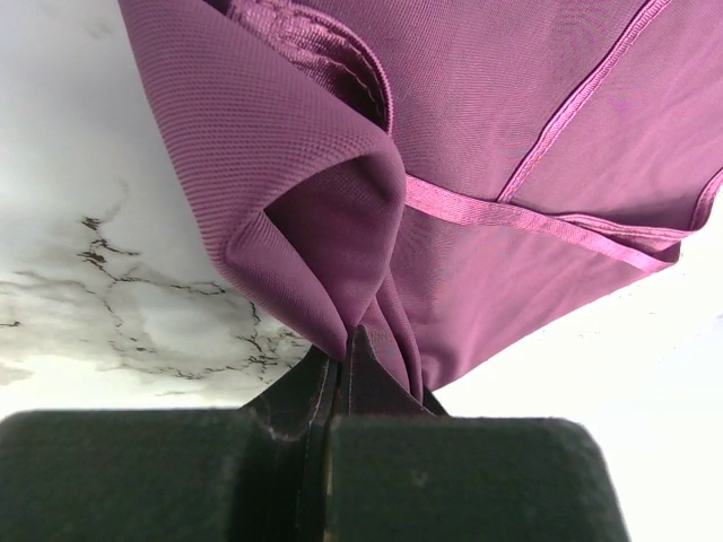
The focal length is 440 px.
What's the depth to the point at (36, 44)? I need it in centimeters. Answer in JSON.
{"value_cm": 6.9}
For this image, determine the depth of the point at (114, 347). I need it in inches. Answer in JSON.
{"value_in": 4.9}
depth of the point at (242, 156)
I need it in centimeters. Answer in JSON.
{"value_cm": 7.9}
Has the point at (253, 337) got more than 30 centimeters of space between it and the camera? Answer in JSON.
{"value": false}
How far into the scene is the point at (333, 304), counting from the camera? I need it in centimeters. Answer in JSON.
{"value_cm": 12.5}
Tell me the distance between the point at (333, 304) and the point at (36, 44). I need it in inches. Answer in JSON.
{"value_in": 3.3}
